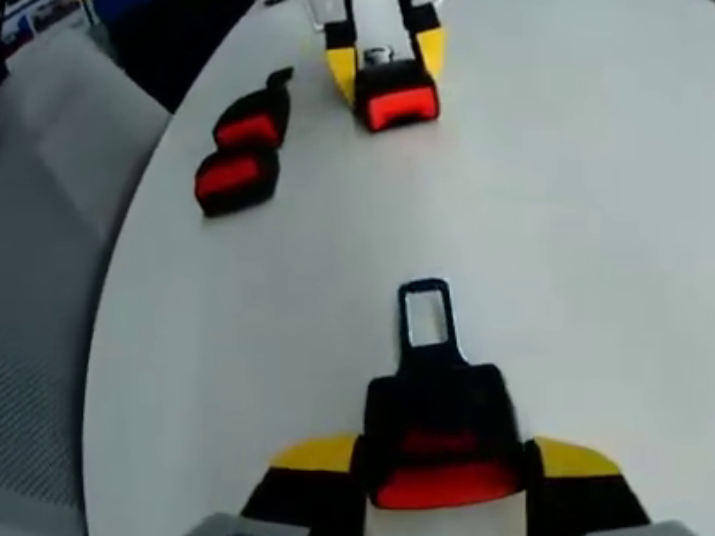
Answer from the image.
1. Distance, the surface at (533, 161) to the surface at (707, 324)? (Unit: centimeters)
13.5 centimeters
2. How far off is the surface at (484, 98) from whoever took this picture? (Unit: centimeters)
24.6 centimeters
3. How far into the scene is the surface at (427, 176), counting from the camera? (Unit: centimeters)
20.8 centimeters
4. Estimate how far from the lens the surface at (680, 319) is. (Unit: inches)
4.8 inches
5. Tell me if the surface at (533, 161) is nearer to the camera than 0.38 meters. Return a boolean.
true
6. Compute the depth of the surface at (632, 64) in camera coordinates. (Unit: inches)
10.0 inches
